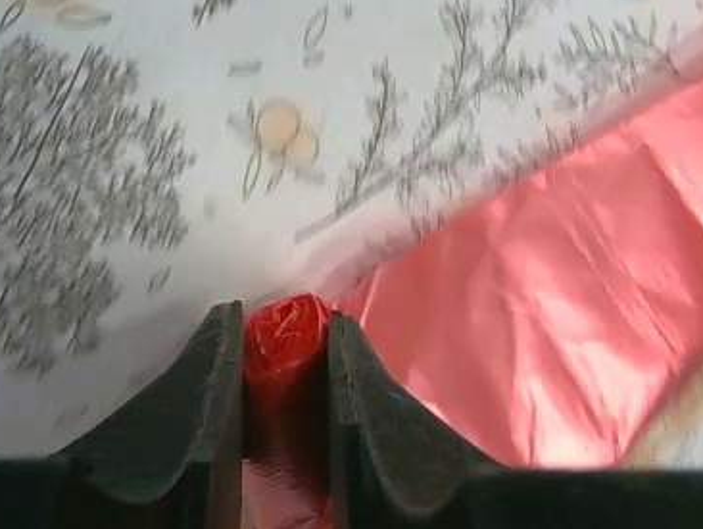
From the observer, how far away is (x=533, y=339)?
0.196 m

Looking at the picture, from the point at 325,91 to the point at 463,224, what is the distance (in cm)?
4.9

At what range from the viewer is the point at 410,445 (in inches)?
3.28

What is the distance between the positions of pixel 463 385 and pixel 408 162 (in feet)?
0.186

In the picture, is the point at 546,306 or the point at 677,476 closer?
the point at 677,476

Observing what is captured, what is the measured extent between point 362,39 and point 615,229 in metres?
0.087

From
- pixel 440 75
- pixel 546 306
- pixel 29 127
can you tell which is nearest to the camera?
pixel 29 127

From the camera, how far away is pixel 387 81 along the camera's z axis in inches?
6.66

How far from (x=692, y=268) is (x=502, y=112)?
0.227 ft

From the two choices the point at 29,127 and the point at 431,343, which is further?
the point at 431,343

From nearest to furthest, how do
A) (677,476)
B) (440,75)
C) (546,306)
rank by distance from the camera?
(677,476), (440,75), (546,306)

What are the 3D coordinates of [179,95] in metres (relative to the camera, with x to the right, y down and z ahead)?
(-0.034, -0.034, 0.147)

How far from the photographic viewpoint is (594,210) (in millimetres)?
201

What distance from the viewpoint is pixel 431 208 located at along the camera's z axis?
7.24 inches

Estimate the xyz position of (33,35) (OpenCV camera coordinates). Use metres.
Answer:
(-0.058, -0.041, 0.131)

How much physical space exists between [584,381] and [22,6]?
0.158 m

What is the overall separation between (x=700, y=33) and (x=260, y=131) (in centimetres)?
13.6

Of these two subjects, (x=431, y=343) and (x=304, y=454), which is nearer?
(x=304, y=454)

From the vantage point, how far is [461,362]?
0.618 feet

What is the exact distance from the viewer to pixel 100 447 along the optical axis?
0.262 ft

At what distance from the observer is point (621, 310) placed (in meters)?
0.202

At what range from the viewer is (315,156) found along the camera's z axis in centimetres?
16.5

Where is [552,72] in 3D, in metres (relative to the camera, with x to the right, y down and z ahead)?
(0.050, -0.049, 0.192)
